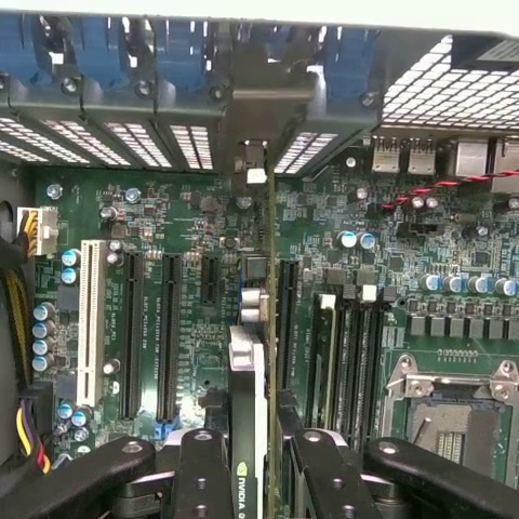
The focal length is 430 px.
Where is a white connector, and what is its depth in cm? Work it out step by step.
Position in the image: (93, 249)
Edges: (89, 404), (94, 240)
Size in the image = √((94 - 89)² + (404 - 240)²) = 164 px
True size ≈ 8.5 cm
Depth = focal length × true size / size in the image = 430 × 8.5 / 164 = 22.3 cm
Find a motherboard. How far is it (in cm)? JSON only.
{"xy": [411, 302], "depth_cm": 22.8}
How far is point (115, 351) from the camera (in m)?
0.23
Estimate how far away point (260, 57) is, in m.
0.11
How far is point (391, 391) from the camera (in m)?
0.23
